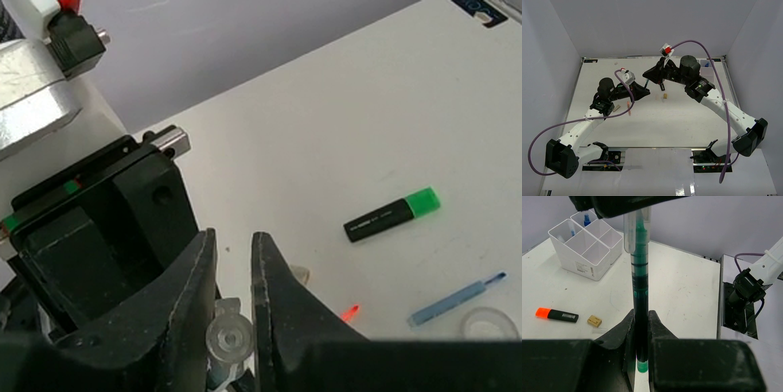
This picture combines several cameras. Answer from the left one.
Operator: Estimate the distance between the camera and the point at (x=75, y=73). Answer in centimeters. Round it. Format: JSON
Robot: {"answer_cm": 16}
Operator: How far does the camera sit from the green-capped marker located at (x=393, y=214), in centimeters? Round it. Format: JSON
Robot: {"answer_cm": 57}
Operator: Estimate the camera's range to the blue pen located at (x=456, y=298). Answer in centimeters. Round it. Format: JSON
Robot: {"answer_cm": 51}
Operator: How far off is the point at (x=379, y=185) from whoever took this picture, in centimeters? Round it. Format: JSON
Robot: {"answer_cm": 62}
